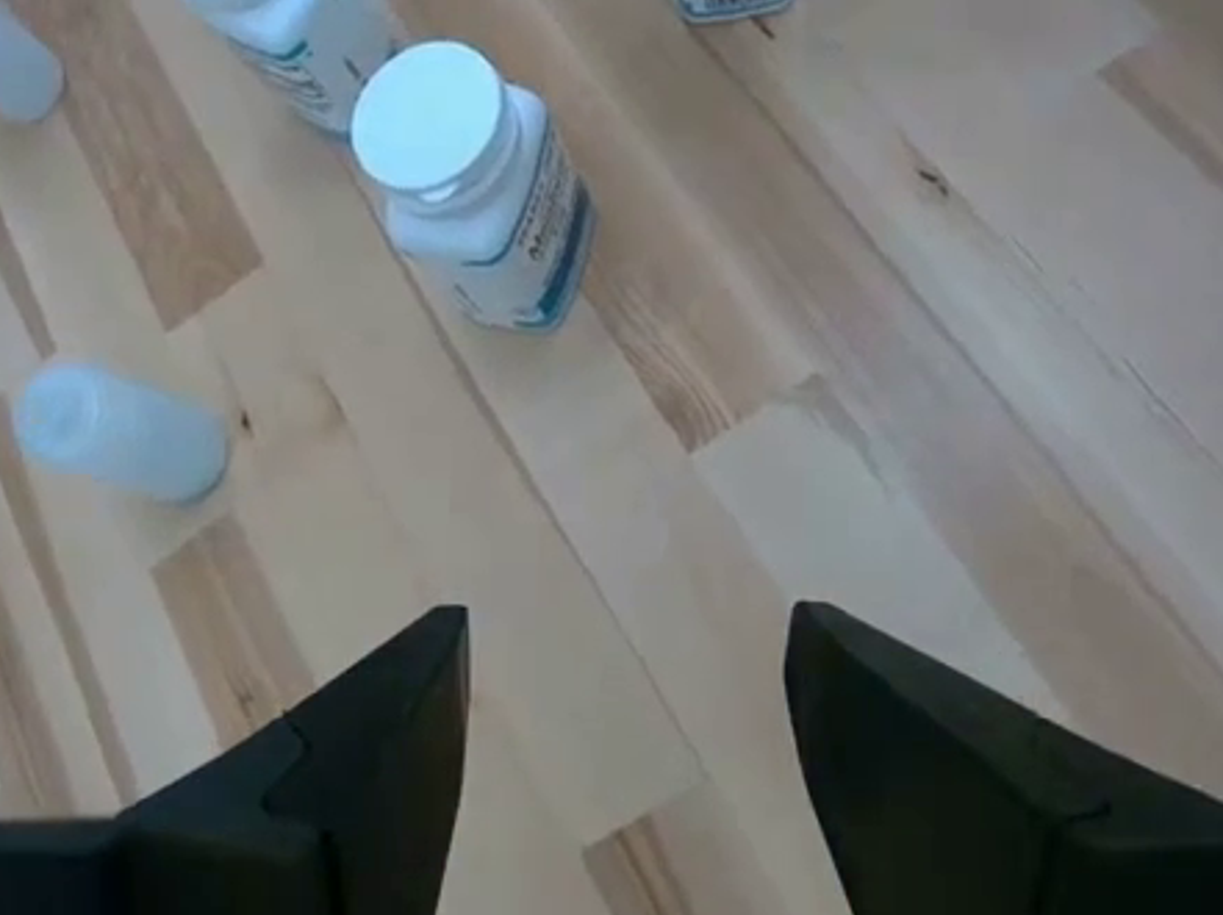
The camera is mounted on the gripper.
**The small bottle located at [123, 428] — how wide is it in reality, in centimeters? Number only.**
3.4

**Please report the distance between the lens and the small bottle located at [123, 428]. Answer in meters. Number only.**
0.270

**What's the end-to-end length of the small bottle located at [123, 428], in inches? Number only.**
2.6

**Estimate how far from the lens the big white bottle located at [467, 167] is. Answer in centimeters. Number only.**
21.2

